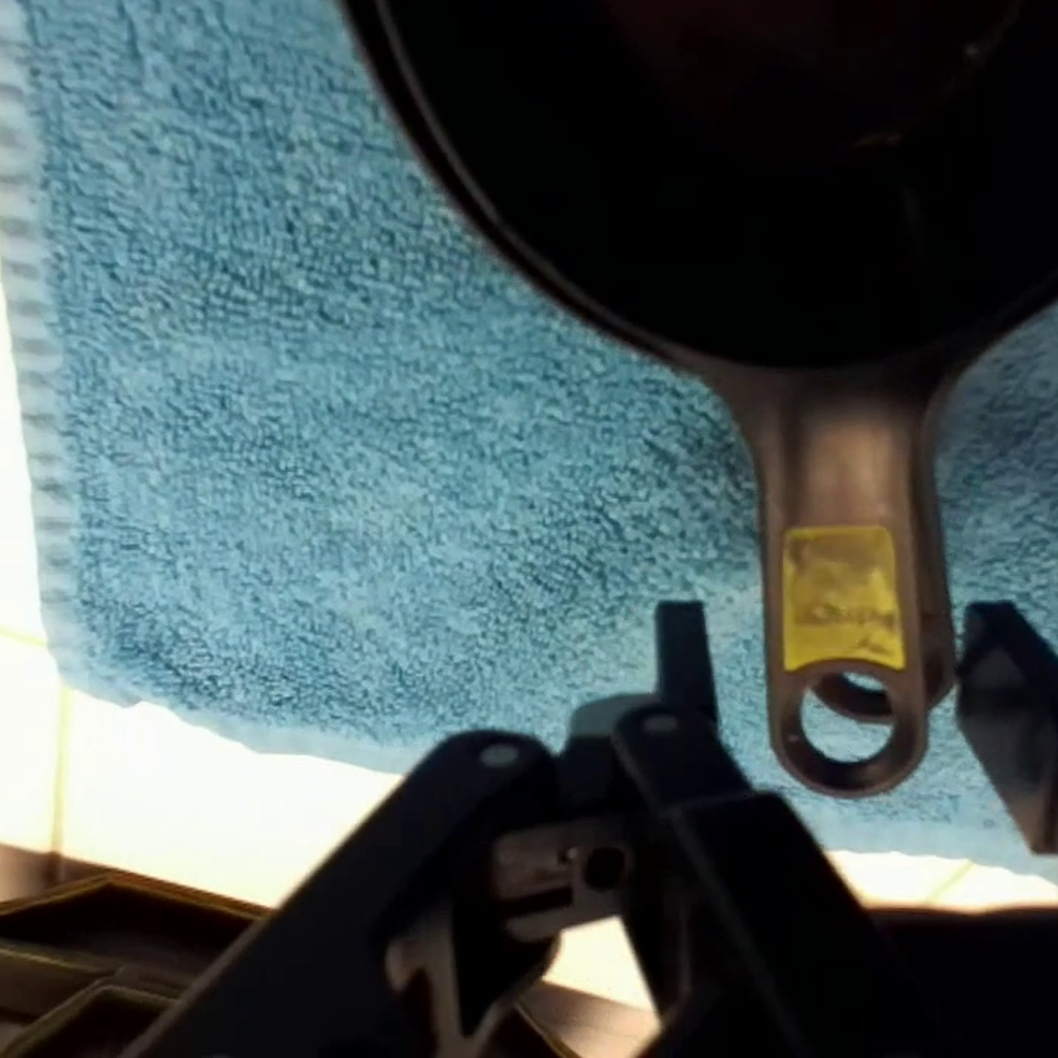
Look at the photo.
Q: Determine whether the yellow label or the towel is closer to the camera.
A: The yellow label
Q: Estimate how far from the lens the handle is. Round it.
A: About 14 centimeters
Q: Before the grasp: does the yellow label fit within a 3 centimeters grip aperture? Reply YES or NO.
A: YES
